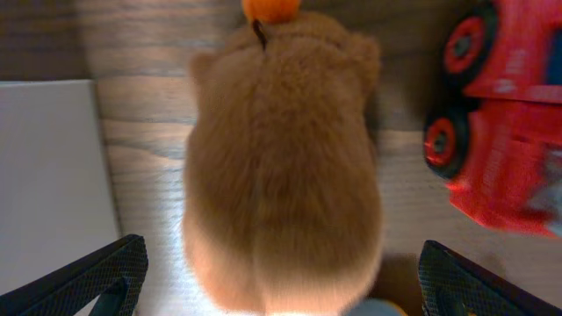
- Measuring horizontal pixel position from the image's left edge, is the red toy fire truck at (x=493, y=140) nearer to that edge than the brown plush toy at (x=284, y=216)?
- no
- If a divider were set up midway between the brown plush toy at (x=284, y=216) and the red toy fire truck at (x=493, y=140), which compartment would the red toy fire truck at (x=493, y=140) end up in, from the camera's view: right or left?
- right
